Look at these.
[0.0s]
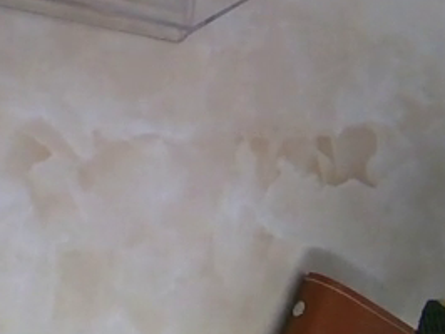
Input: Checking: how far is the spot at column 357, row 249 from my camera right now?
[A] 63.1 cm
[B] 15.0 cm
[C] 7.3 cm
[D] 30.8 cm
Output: D
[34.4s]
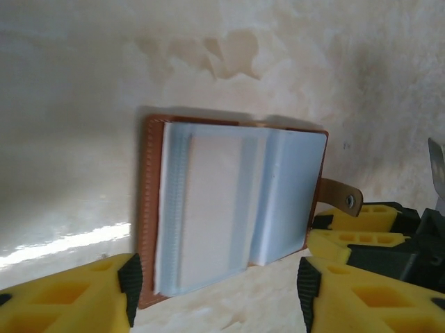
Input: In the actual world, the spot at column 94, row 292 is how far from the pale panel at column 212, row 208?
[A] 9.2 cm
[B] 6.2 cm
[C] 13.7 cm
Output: A
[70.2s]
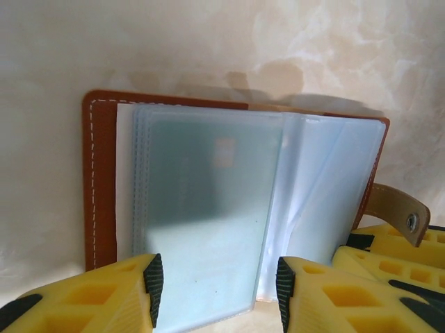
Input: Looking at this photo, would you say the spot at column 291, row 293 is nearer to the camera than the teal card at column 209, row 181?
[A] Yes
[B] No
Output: A
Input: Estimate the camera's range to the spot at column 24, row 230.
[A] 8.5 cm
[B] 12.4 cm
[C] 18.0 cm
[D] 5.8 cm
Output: A
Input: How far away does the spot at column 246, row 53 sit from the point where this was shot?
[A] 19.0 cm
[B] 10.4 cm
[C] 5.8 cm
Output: B
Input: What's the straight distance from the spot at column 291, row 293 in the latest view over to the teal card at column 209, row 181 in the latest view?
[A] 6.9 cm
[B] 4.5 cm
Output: B
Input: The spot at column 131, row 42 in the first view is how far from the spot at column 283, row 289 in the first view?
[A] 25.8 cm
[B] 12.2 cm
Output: B
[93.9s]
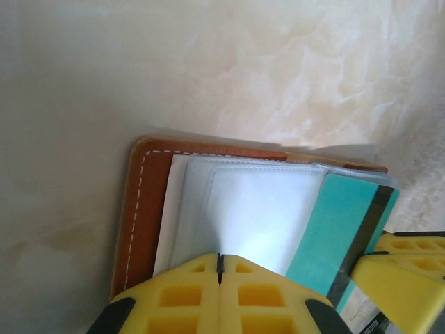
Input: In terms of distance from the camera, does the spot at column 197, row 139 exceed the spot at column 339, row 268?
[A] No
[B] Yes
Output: A
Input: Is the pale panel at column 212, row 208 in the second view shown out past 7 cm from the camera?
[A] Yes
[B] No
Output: A
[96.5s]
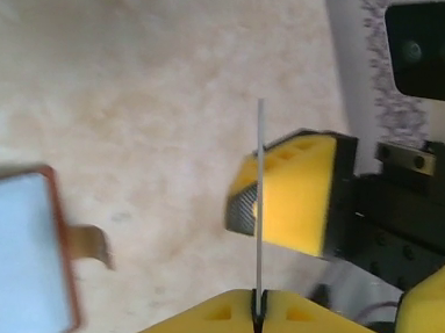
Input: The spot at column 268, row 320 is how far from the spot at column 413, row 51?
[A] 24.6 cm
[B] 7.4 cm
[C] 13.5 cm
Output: C
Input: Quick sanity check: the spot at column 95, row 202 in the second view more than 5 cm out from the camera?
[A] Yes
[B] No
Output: A
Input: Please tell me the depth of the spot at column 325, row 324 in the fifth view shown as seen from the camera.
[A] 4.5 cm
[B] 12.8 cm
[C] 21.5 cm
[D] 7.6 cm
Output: D
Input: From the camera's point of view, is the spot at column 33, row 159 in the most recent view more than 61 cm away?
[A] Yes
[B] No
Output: B
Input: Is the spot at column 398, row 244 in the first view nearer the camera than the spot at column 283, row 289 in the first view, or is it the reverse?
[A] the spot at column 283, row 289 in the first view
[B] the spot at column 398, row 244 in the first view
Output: A
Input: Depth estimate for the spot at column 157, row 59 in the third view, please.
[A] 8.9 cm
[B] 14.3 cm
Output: A
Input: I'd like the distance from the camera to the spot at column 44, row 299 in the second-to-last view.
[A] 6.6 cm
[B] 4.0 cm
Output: A
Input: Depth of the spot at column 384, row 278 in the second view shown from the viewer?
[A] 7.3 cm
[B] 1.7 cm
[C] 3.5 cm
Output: A
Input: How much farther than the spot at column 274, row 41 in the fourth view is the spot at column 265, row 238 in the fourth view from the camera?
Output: 2.4 cm
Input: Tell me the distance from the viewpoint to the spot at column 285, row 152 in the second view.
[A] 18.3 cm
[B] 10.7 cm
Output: A
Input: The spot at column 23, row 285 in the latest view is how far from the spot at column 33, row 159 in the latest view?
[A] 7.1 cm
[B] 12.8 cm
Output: A
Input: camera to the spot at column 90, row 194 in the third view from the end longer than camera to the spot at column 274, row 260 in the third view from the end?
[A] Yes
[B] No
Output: B
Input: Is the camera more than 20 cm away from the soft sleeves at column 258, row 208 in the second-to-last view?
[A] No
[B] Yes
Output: A
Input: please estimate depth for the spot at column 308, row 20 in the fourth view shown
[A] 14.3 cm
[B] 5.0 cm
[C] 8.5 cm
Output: C
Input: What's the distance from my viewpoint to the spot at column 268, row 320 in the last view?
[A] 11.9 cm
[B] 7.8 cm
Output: B
